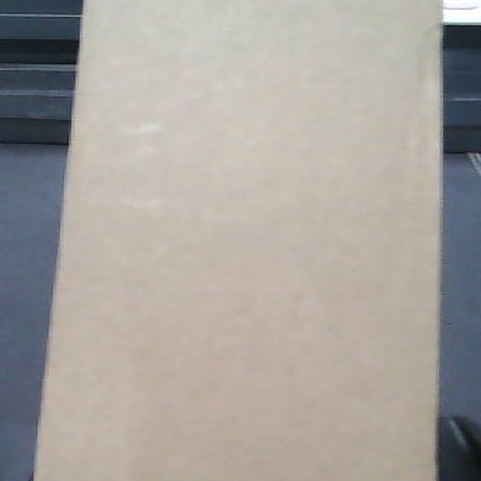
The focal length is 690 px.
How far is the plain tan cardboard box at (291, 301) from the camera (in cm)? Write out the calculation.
Real size ≈ 4.7 cm
Edges: (55, 296), (437, 305)
Size in the image = √((437 − 55)² + (305 − 296)²) = 382 px
Depth = focal length × real size ÷ size in the image = 690 × 4.7 ÷ 382 = 8.5 cm
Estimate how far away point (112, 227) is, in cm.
8.6
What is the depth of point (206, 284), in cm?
8.5
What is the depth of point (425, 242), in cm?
8.5
